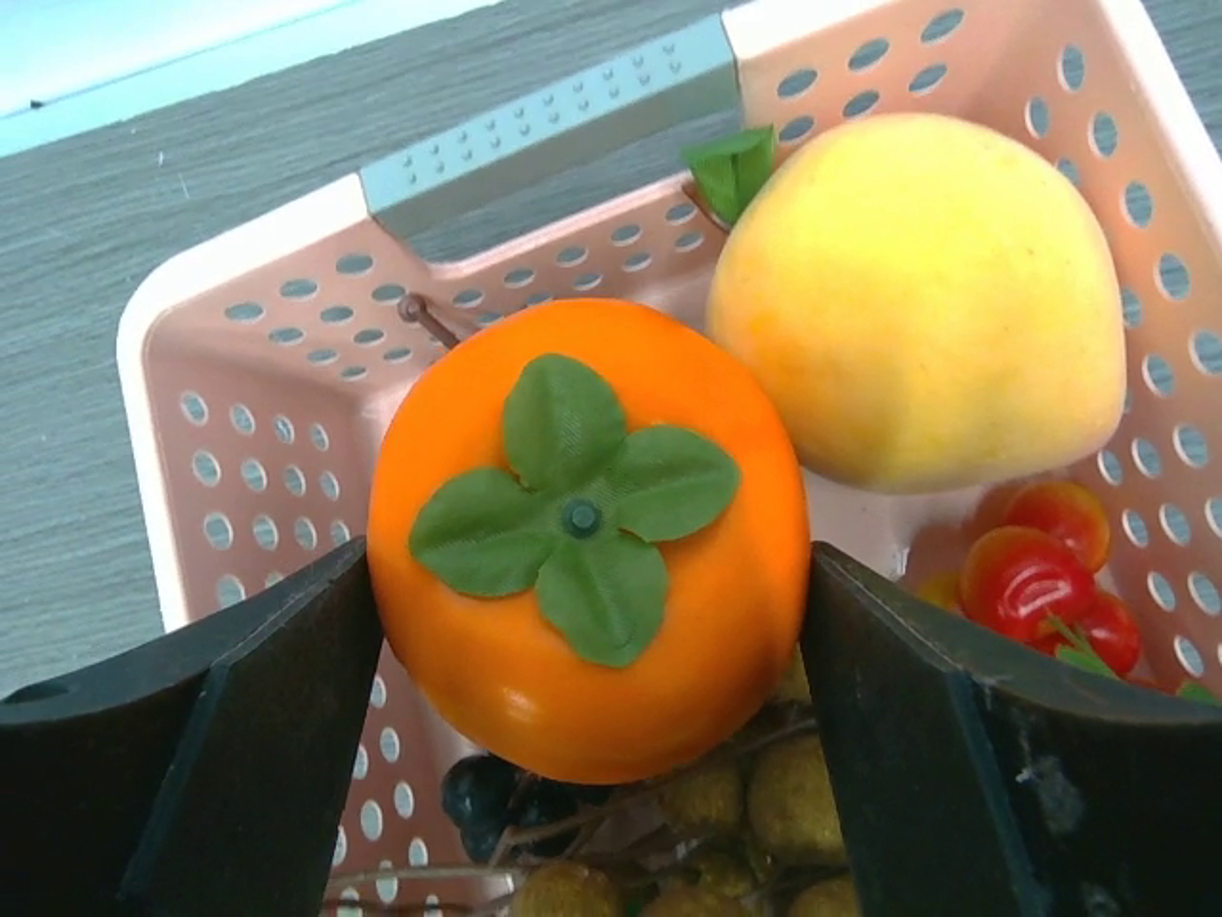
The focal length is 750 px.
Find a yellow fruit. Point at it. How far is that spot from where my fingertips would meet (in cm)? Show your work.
Where the fingertips would meet: at (589, 557), depth ≈ 14.9 cm
Yellow fruit: at (913, 291), depth ≈ 13.2 cm
Forward = object depth - fingertip depth = 13.2 - 14.9 = -1.7 cm
Right of the fingertips ≈ 5.7 cm
Down from the fingertips ≈ -4.9 cm
Straight-line distance = sqrt(forward^2 + right^2 + down^2) = sqrt((-1.7)^2 + 5.7^2 + (-4.9)^2) = 7.7 cm
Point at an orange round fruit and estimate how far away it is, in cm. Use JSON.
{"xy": [510, 677], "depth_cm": 11.3}
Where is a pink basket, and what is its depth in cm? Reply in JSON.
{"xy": [270, 354], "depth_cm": 19.2}
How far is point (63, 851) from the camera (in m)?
0.062
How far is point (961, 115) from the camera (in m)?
0.174
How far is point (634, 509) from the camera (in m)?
0.116
